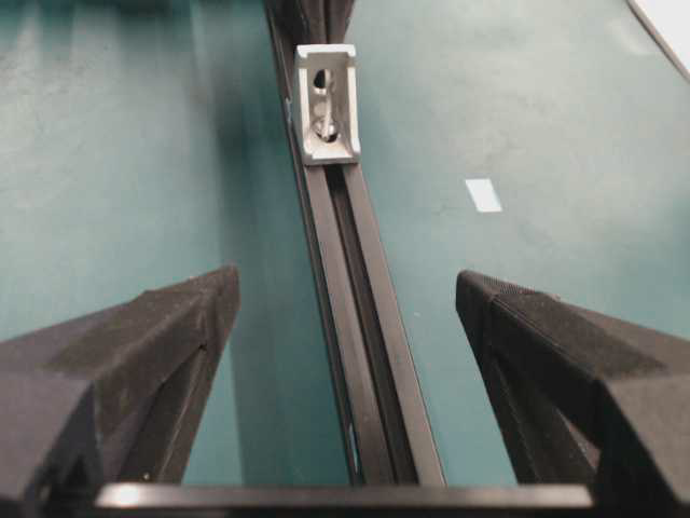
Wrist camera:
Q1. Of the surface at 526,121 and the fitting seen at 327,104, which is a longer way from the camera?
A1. the surface at 526,121

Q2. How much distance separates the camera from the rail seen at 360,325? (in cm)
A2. 19.3 cm

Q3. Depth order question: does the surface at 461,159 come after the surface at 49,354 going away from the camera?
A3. yes

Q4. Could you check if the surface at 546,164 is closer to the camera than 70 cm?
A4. yes

